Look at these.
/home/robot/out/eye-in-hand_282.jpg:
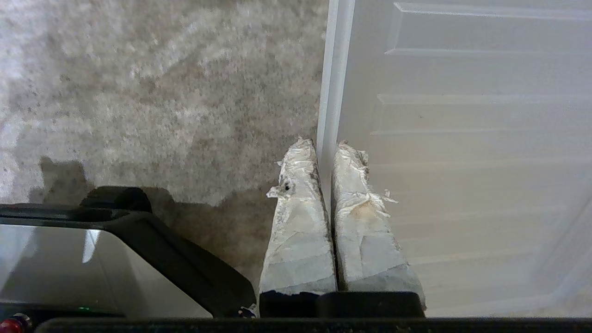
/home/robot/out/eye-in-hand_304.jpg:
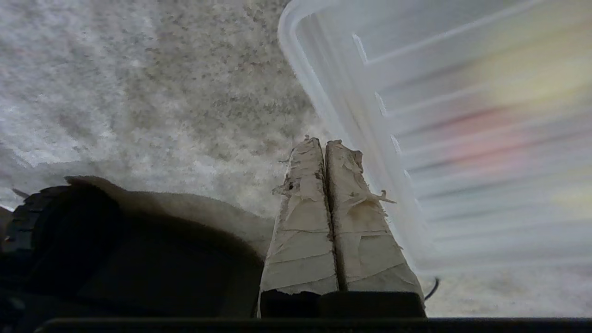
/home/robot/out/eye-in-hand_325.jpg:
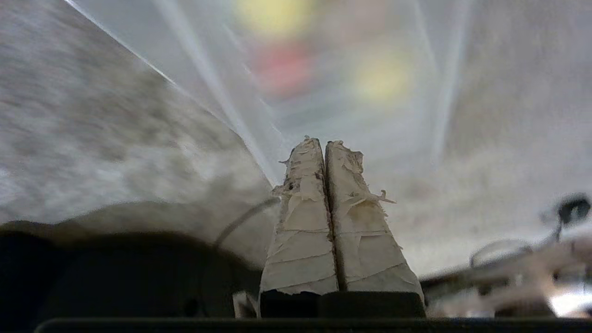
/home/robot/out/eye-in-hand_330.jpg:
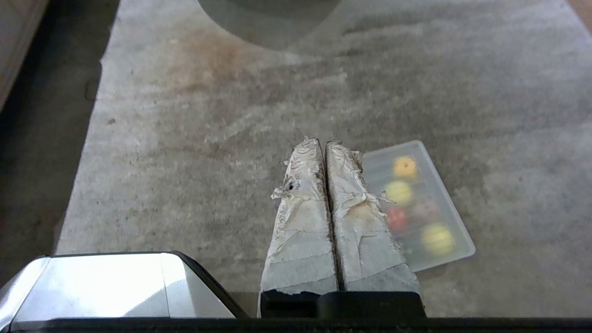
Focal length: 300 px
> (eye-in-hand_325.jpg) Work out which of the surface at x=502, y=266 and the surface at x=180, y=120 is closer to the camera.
The surface at x=180, y=120.
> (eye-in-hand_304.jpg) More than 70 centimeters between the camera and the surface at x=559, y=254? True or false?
False.
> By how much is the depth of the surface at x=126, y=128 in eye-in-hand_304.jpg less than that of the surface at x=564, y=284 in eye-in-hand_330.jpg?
28.9 centimeters.
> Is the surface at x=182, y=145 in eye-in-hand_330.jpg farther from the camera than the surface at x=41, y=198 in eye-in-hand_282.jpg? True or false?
True.
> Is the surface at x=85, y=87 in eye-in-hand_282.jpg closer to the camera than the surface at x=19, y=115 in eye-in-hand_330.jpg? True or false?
True.
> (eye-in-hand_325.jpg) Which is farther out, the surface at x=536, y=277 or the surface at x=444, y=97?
The surface at x=536, y=277.
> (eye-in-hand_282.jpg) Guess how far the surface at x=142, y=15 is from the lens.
53.9 centimeters.
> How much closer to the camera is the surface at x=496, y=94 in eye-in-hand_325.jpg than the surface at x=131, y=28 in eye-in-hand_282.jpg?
11.3 centimeters.
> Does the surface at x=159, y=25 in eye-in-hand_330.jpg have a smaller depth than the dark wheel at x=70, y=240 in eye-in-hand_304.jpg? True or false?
False.
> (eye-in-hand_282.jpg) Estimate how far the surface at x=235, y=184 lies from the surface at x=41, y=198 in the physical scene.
39.0 centimeters.
